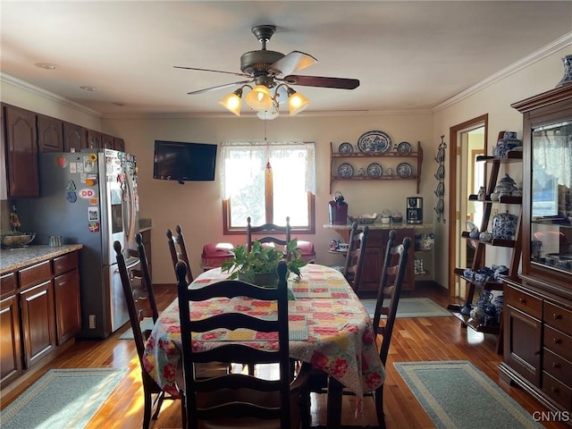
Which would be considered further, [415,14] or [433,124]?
[433,124]

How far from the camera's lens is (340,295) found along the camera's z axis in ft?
7.45

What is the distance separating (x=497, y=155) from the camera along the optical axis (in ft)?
10.9

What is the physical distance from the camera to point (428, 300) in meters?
4.73

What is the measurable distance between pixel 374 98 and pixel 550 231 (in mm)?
2630

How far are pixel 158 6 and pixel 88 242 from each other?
2.28 meters

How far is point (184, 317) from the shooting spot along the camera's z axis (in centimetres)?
142

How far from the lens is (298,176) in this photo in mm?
5383

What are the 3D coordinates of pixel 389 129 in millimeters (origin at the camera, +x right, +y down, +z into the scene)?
(1415, -1170, 5355)

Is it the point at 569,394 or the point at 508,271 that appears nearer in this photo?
the point at 569,394

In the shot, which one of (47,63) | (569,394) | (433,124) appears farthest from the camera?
(433,124)

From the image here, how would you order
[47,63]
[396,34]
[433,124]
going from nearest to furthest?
[396,34] < [47,63] < [433,124]

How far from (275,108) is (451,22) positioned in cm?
122

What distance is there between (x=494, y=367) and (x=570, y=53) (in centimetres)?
237

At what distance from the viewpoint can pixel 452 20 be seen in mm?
2398

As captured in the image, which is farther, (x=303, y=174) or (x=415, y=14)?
(x=303, y=174)

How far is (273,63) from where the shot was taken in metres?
2.17

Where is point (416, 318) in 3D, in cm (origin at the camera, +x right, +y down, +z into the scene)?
(137, 110, 412)

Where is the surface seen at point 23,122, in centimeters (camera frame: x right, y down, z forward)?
(-227, -79, 338)

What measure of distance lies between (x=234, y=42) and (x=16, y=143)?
207 cm

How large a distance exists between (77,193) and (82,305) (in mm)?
1038

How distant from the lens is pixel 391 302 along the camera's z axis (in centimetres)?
207

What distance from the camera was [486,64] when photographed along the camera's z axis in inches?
132
